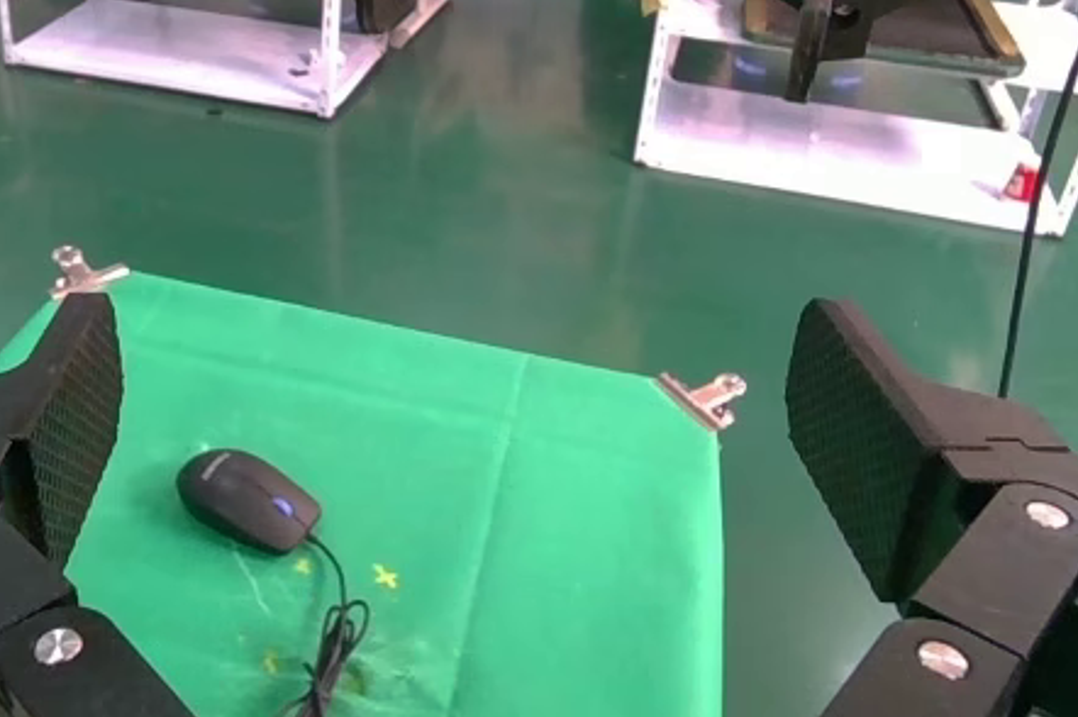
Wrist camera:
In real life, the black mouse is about 10 cm long.
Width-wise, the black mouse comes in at 5 cm.
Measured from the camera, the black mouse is 71 cm away.
